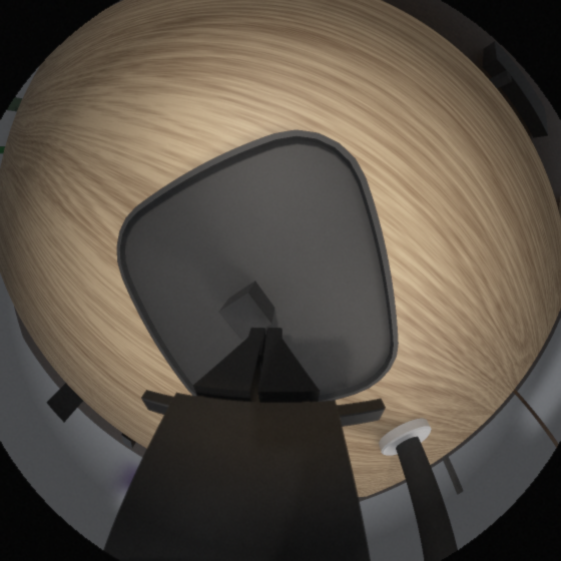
From where the picture was taken, the tray at <277, 240> is about 14.0 centimetres away.
The point at <262, 116> appears at a camera distance of 11.4 centimetres.
The photo places the cube at <247, 311> at a depth of 12.8 centimetres.
